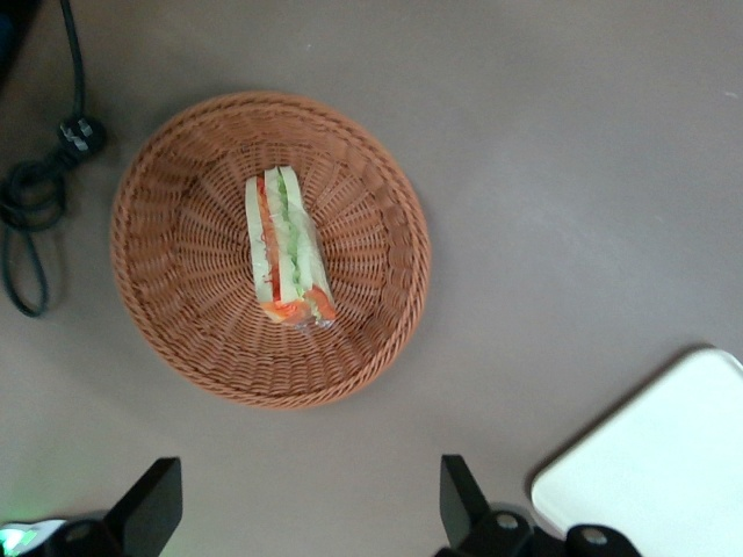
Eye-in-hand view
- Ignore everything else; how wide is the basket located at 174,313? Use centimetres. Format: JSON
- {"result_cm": 28.7}
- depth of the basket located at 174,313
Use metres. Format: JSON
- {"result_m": 0.430}
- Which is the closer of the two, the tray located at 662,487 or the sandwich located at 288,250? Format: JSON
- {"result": "sandwich"}
